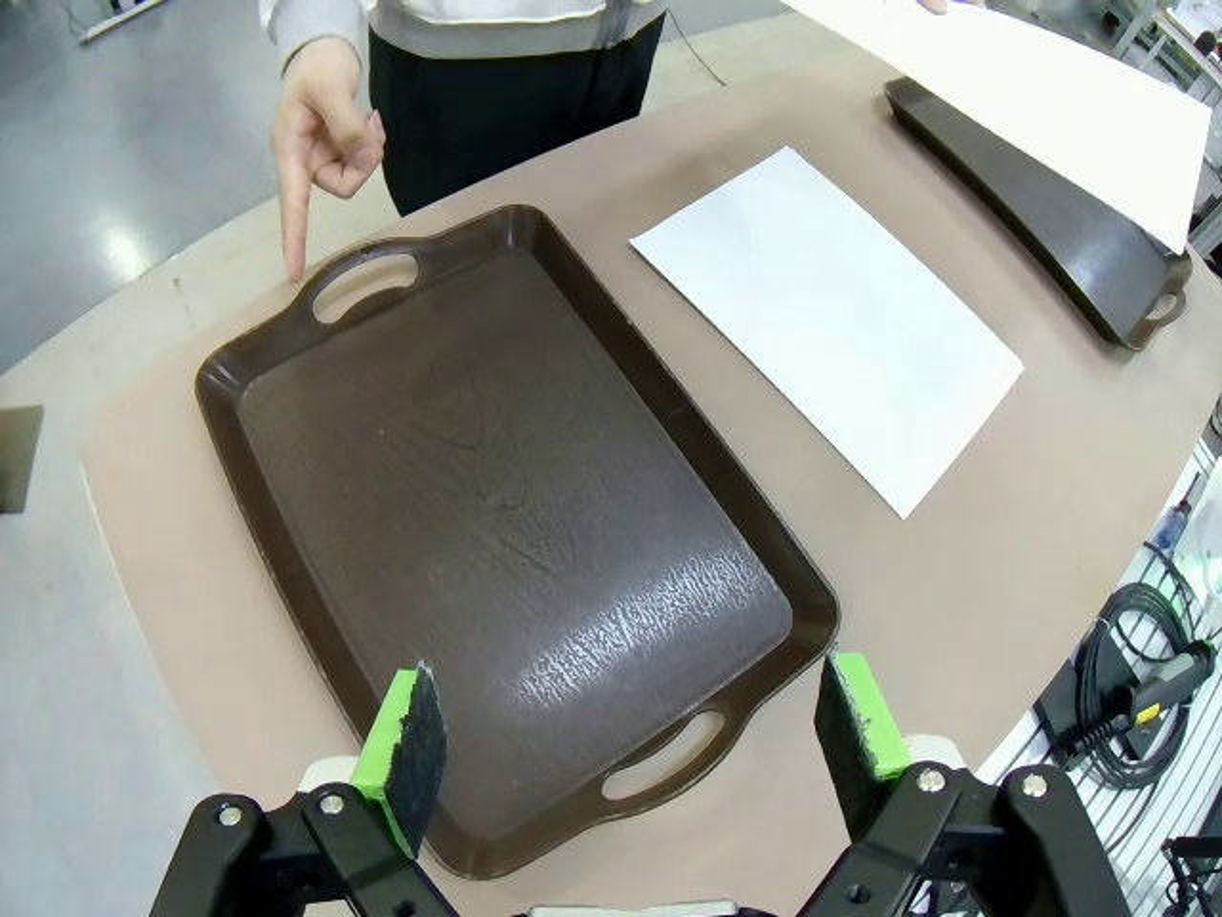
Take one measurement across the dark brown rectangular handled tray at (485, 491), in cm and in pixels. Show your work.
Actual size ≈ 28.9 cm
Opposite edges: (312, 650), (692, 407)
Size in the image = √((692 − 312)² + (650 − 407)²) = 451 px
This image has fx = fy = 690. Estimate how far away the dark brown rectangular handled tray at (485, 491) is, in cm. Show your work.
Distance = focal length × actual size / size in the image = 690 × 28.9 / 451 = 44.2 cm
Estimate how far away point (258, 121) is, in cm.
173.5
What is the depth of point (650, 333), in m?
0.50
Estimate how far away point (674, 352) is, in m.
0.50
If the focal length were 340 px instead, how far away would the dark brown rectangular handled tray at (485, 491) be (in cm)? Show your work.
Distance = focal length × actual size / size in the image = 340 × 28.9 / 451 = 21.8 cm
